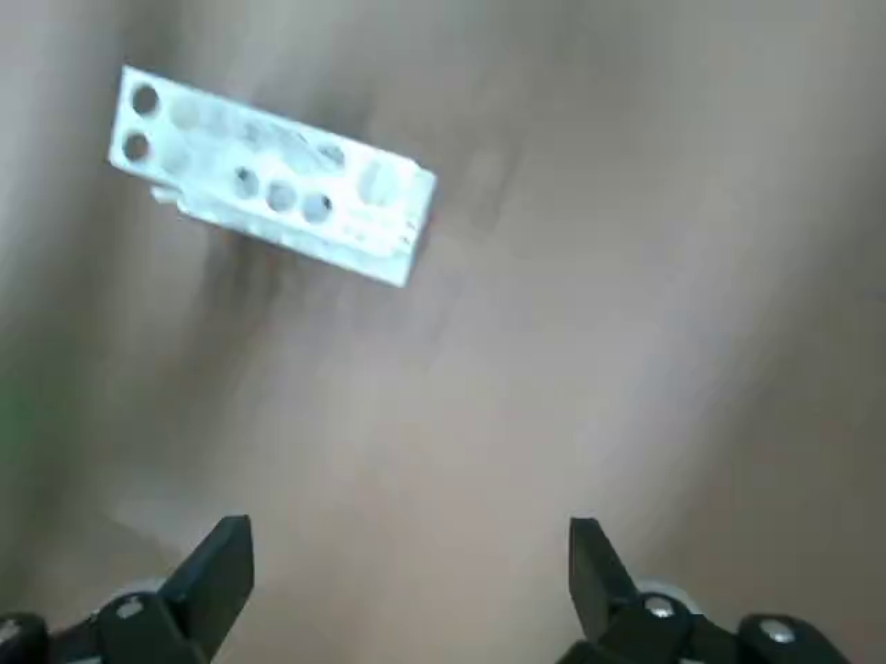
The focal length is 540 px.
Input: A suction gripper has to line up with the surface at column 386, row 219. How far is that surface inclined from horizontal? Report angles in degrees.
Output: 3
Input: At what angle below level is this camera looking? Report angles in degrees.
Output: 76
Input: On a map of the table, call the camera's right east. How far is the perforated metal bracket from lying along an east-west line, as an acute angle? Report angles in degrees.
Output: 18
